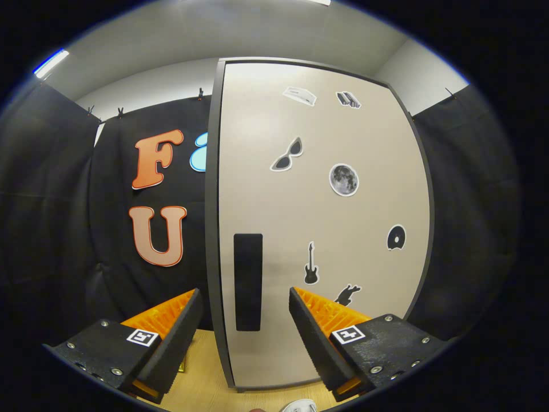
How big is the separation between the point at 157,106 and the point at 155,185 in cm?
53.8

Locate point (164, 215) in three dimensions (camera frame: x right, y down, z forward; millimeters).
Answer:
(-446, 41, 670)

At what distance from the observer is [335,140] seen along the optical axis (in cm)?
22.9

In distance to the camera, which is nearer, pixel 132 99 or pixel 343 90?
pixel 343 90

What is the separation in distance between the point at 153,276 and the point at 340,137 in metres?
0.882

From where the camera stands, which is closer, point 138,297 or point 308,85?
point 308,85

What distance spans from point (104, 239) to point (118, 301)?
37.3cm

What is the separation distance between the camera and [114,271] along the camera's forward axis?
0.592 metres

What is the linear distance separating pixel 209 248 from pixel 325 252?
15.3 cm

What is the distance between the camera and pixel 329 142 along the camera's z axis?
228 mm

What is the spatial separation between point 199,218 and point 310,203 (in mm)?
569

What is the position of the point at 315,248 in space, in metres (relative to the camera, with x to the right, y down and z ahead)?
(0.051, 0.057, 0.216)

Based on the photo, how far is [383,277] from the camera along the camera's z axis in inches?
8.71

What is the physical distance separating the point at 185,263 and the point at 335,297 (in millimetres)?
644

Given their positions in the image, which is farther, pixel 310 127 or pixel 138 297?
pixel 138 297

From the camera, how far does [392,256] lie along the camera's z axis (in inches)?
8.83

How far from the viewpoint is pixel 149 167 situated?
0.687m

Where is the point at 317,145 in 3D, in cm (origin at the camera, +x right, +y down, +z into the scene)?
(5.7, -8.8, 22.6)

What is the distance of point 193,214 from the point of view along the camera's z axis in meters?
0.680

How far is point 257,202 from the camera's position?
21.4cm

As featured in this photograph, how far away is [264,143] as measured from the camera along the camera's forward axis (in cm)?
22.0
